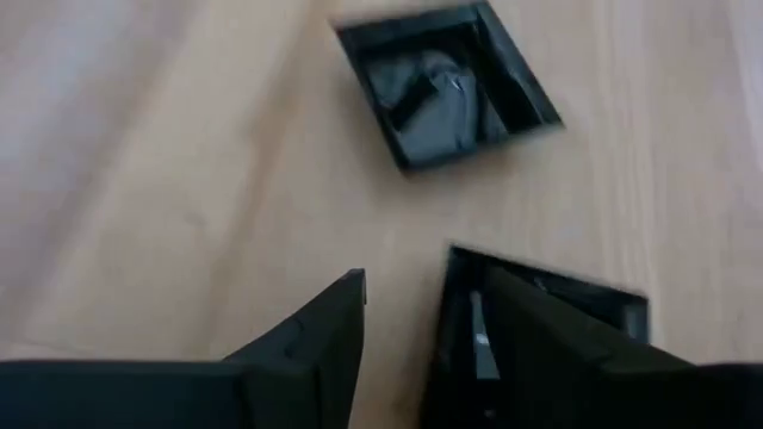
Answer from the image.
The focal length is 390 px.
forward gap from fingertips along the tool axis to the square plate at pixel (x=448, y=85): 5.5cm
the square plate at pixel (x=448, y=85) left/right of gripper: right
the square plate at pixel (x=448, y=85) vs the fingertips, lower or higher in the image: higher
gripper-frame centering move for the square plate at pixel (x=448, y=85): right: 1.3cm / up: 5.1cm
